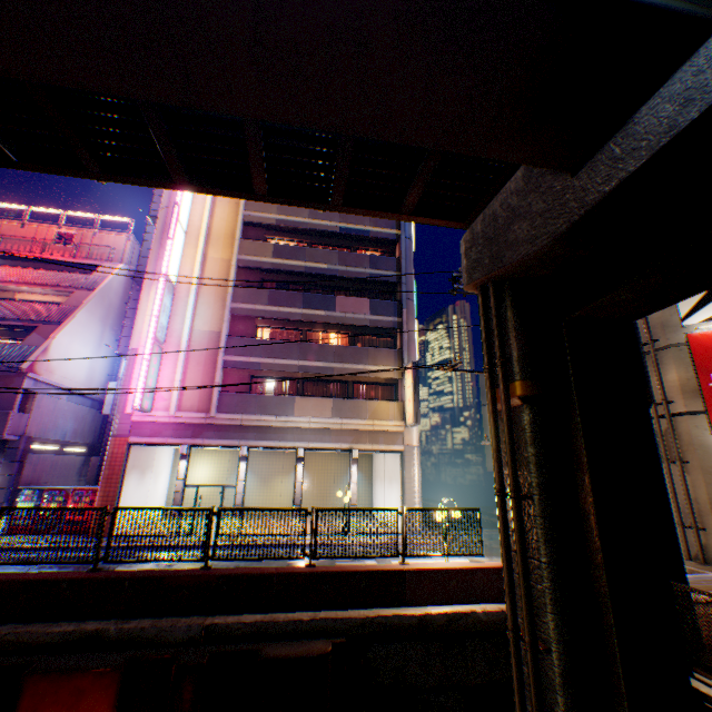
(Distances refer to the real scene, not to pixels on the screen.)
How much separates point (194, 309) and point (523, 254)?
1791 cm

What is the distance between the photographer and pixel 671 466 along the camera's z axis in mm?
15445

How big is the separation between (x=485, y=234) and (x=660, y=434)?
14193 millimetres

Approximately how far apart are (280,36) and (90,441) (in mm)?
26172

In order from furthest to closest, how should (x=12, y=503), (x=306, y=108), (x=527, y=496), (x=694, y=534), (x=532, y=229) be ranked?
(x=12, y=503)
(x=694, y=534)
(x=527, y=496)
(x=532, y=229)
(x=306, y=108)

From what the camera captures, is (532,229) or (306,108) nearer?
(306,108)

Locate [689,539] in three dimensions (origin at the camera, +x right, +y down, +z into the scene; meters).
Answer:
(13.64, 7.49, 14.57)

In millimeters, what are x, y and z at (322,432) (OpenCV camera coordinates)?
(-1835, 4121, 19250)

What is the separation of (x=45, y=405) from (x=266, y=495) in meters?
13.7

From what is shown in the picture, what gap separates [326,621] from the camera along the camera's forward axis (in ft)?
24.5

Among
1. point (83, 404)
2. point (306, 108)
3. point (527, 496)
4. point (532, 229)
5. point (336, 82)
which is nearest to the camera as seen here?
point (336, 82)

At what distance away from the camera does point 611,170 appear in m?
4.98

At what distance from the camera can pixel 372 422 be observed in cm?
1967

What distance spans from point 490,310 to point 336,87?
614 centimetres

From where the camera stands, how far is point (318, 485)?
25.4 metres

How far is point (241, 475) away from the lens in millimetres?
17984

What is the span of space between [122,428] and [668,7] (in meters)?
21.5

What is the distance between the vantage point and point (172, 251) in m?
19.0

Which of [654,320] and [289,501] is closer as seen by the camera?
[654,320]

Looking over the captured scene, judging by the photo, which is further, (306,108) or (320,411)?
(320,411)

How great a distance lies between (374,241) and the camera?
2466 cm

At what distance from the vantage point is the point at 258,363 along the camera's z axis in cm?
1955

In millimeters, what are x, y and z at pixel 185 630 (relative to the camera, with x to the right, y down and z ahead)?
(-3363, 5401, 7012)
